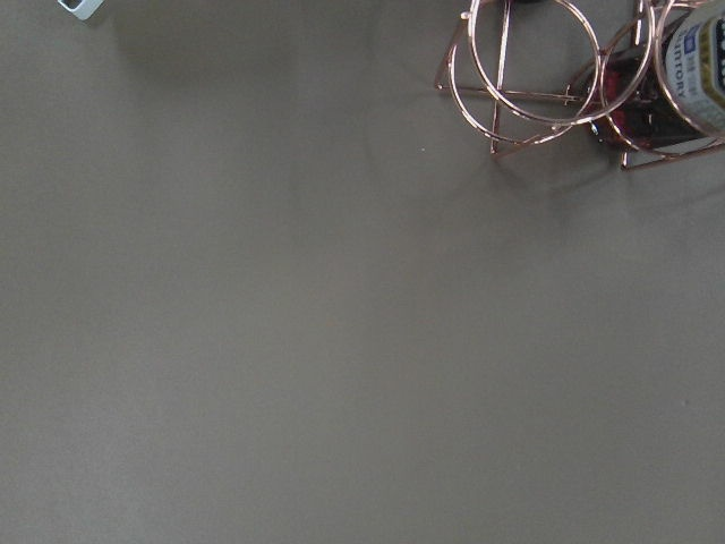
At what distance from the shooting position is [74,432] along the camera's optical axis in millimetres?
369

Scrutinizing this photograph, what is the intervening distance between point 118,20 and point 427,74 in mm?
206

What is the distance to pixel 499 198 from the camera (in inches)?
13.94

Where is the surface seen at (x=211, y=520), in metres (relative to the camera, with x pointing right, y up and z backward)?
(-0.108, -0.175, -0.375)

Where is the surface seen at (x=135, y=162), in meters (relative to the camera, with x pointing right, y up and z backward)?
(-0.152, 0.075, -0.352)

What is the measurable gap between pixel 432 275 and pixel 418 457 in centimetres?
12.8

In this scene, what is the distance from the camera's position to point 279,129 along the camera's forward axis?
0.350m

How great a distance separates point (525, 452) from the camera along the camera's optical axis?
36.9cm

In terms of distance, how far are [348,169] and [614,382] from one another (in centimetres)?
23.5

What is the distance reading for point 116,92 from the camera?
348 mm

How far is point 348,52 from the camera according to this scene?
0.346m

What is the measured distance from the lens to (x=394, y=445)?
1.212ft

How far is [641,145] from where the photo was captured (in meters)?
0.301

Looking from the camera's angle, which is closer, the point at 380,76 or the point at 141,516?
the point at 380,76

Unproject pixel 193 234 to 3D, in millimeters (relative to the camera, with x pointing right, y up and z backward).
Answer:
(-115, 28, -356)

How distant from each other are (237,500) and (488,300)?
0.741 ft

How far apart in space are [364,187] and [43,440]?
0.939ft

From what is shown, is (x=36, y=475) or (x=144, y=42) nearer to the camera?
(x=144, y=42)

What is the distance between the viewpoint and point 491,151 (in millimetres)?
351

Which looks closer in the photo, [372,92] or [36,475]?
[372,92]

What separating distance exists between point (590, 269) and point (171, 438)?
312 millimetres
